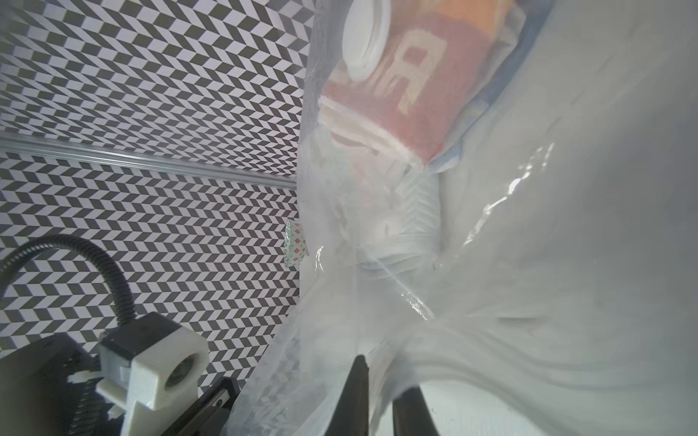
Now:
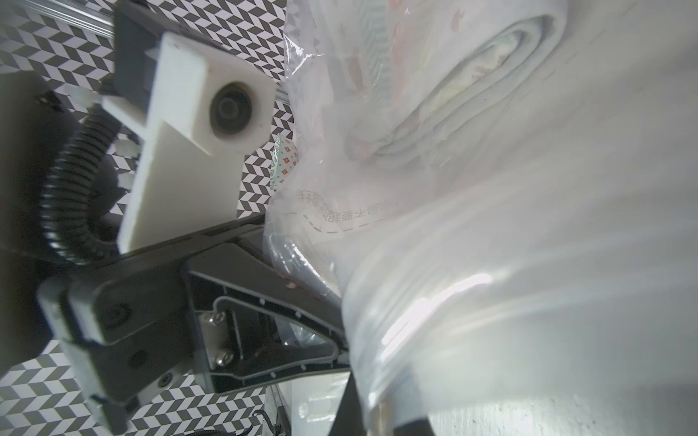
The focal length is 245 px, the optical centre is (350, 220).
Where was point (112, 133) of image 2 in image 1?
moved
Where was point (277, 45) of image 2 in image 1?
[274, 142]
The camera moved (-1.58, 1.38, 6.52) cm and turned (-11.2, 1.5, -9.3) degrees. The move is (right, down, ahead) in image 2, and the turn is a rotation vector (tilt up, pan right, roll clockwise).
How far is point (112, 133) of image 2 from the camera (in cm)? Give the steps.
Match in image 1: it moved, so can't triangulate
Depth by eye ≈ 10.0 cm
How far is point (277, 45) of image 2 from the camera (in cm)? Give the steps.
Match in image 1: (274, 142)
Lens distortion: small, but non-square pixels can throw off triangulation
Depth by eye ≈ 60.8 cm
